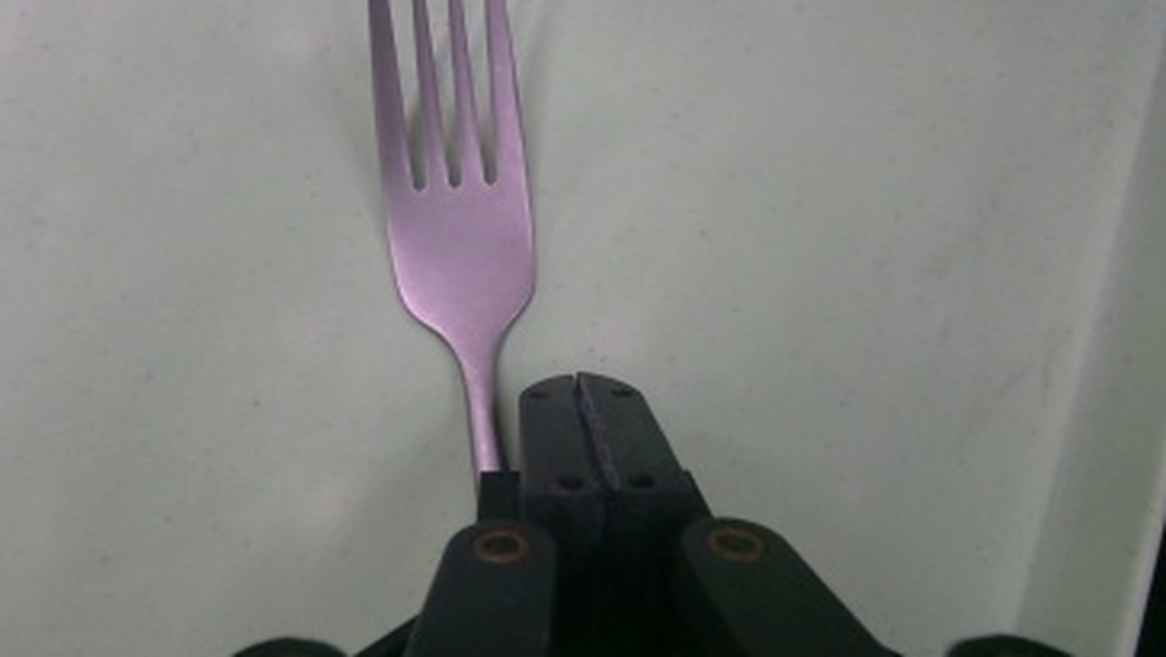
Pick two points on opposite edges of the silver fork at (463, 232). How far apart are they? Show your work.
Actual size ≈ 2.5 cm
Opposite edges: (388, 241), (534, 224)
Apparent size = √((534 - 388)² + (241 - 224)²) = 147 px
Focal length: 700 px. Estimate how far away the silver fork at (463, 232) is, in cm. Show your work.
Distance = focal length · actual size / apparent size = 700 · 2.5 / 147 = 11.9 cm
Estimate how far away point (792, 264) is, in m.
0.121
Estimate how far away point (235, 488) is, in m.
0.109
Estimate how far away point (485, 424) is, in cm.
11.2
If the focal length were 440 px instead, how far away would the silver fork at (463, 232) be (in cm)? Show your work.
Distance = focal length · actual size / apparent size = 440 · 2.5 / 147 = 7.5 cm
